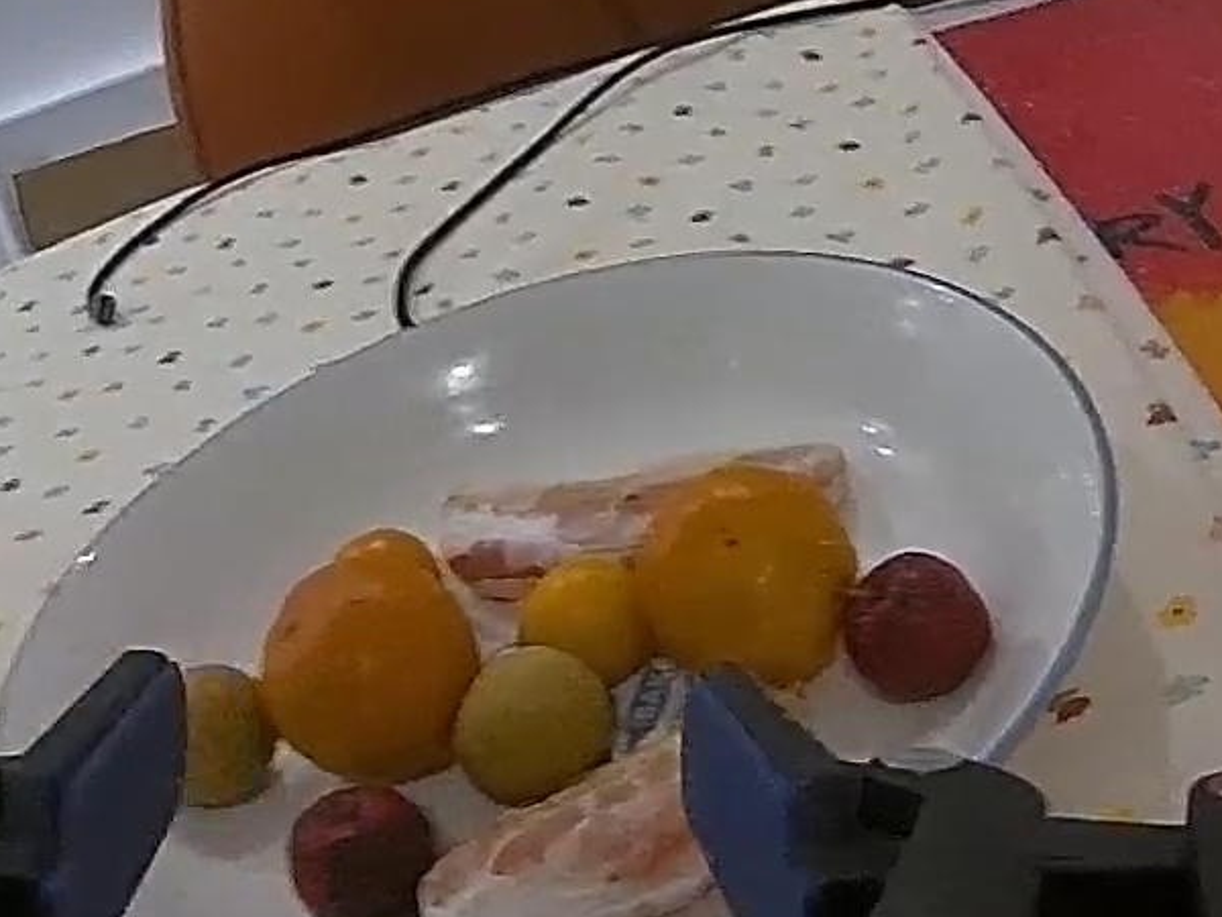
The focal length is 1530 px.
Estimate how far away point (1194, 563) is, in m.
0.242
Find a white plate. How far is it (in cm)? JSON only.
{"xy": [976, 445], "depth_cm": 27.1}
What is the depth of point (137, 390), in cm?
48.7
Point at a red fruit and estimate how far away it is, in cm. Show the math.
Location: (919, 630)
Edge pixels: (857, 671), (971, 585)
Apparent size = sqrt((971 - 857)**2 + (671 - 585)**2) = 143 px
Physical size ~ 2.4 cm
Depth = focal length * physical size / apparent size = 1530 * 2.4 / 143 = 25.7 cm
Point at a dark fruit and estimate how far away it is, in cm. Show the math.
Location: (365, 842)
Edge pixels: (290, 860), (432, 860)
Apparent size = 432 - 290 = 142 px
Physical size ~ 2.3 cm
Depth = focal length * physical size / apparent size = 1530 * 2.3 / 142 = 24.8 cm
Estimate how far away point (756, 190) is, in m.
0.461
